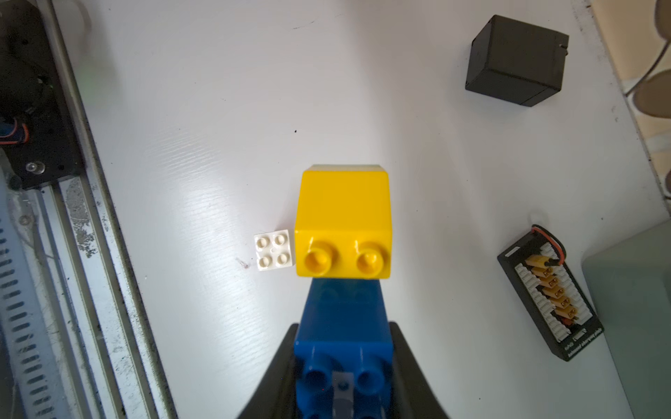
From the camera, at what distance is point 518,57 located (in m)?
0.282

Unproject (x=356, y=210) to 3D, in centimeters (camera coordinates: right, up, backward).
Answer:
(0.7, -0.1, -8.7)

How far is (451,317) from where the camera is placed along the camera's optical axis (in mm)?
300

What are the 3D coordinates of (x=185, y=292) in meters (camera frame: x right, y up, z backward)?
(-0.175, -0.092, -0.271)

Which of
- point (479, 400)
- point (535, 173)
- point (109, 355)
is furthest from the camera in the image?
point (535, 173)

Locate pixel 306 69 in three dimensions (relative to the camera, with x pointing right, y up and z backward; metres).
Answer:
(-0.040, 0.165, -0.302)

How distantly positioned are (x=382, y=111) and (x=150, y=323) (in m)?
0.364

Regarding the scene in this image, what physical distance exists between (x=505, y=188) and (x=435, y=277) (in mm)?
151

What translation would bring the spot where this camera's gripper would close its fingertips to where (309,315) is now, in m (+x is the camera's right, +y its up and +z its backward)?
(-0.015, 0.016, 0.013)

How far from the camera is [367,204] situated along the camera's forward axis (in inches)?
3.48

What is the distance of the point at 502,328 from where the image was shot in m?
0.307

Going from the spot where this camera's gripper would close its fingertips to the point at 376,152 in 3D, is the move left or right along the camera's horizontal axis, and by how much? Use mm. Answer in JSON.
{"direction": "right", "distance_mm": 45}

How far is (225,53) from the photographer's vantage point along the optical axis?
292mm

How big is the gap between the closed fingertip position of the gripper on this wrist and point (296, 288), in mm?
202

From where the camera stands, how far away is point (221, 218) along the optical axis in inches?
11.03

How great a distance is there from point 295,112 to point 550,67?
1.040ft

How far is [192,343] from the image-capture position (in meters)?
0.269

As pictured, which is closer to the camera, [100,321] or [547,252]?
[100,321]

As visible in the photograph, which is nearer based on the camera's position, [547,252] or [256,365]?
[256,365]

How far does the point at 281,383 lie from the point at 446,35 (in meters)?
0.408

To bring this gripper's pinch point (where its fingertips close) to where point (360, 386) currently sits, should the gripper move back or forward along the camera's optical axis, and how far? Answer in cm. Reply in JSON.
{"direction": "back", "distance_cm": 2.5}

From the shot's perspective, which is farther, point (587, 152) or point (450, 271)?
point (587, 152)

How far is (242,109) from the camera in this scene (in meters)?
0.290

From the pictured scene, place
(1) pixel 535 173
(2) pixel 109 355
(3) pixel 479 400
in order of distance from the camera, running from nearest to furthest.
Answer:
(2) pixel 109 355 < (3) pixel 479 400 < (1) pixel 535 173

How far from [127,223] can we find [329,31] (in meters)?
0.330

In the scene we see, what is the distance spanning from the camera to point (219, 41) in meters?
0.292

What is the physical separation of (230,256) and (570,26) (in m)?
0.573
